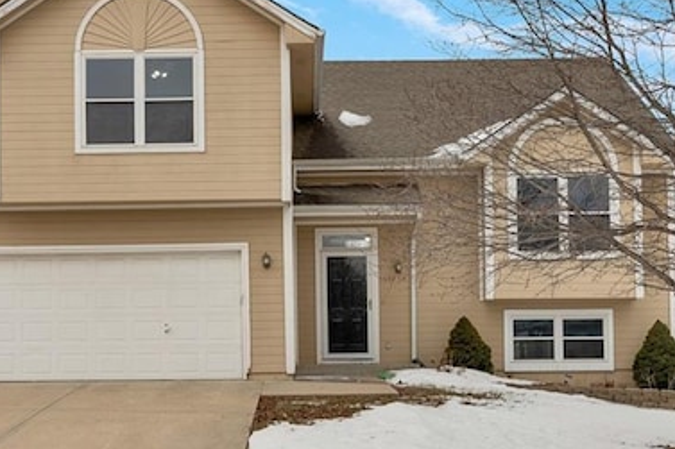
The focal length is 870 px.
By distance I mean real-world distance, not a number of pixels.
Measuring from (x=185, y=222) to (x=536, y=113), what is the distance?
20.3 ft

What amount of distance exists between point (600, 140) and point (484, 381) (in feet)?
17.6

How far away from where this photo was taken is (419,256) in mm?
10530

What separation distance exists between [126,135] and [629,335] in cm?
965

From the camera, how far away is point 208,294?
44.2 ft

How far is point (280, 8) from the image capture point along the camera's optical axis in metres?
13.0

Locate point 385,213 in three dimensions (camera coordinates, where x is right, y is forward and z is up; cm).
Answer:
(75, 1374, 16)

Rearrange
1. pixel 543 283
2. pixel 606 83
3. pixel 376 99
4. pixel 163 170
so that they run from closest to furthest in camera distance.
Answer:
1. pixel 606 83
2. pixel 163 170
3. pixel 543 283
4. pixel 376 99

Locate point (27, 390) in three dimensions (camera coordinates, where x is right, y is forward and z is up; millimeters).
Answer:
(-4457, 12274, -2394)

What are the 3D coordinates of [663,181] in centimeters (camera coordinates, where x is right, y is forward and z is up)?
(342, 939, 45)

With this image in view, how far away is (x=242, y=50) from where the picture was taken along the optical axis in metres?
13.2

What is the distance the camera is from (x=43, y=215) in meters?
13.6

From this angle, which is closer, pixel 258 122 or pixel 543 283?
pixel 258 122

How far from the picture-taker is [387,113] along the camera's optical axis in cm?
1804

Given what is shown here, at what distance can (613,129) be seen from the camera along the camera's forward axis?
30.4ft

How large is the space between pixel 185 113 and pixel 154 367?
3923mm

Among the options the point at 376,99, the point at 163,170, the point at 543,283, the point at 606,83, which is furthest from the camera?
the point at 376,99

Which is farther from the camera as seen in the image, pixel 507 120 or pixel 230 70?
pixel 230 70

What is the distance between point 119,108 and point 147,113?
0.44 m

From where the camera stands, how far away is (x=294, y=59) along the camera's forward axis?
14116 millimetres

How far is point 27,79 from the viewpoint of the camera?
42.5 ft

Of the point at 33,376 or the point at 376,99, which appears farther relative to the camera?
the point at 376,99

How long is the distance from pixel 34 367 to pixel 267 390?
12.7ft
